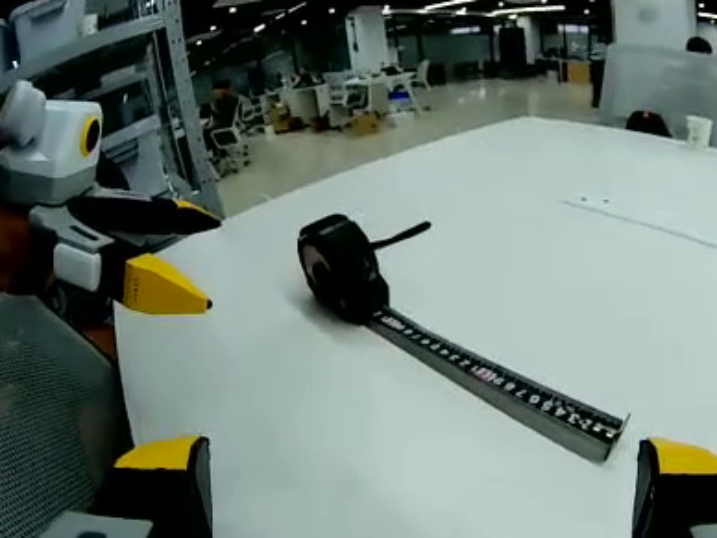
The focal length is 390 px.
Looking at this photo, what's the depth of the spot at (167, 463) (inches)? about 3.4 inches
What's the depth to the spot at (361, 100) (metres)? about 4.688 metres
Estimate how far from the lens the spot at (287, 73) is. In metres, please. about 5.505 metres
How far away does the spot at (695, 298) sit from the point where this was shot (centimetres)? about 26.1 centimetres
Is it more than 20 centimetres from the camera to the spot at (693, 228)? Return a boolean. true
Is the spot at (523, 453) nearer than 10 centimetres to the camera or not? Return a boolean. false
